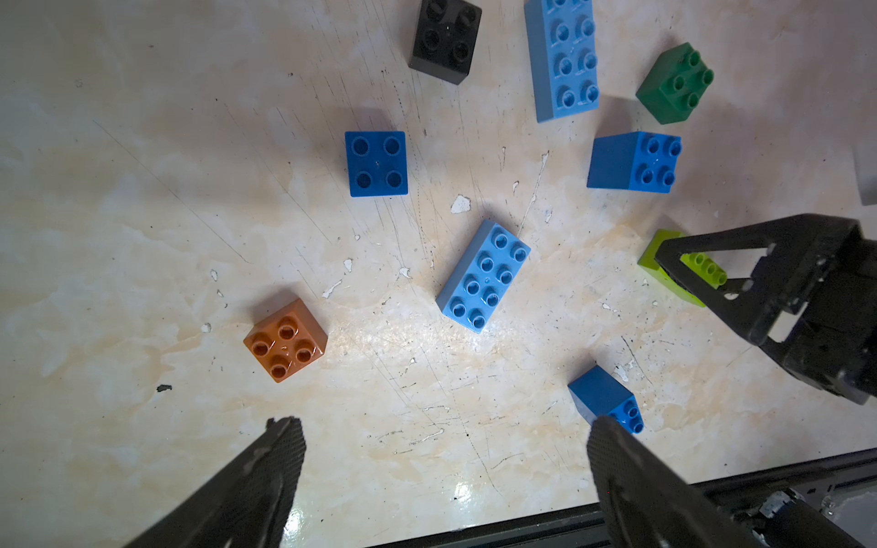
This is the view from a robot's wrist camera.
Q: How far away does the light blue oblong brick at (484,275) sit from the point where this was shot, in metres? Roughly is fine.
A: I'd say 0.19 m.
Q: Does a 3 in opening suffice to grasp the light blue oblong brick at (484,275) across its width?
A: Yes.
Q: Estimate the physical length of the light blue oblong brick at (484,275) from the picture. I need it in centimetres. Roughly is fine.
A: 6 cm or so.
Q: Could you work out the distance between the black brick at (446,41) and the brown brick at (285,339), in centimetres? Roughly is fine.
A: Estimated: 17 cm.
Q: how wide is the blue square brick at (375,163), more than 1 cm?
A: Yes.
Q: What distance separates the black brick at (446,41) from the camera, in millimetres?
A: I'd estimate 158 mm.
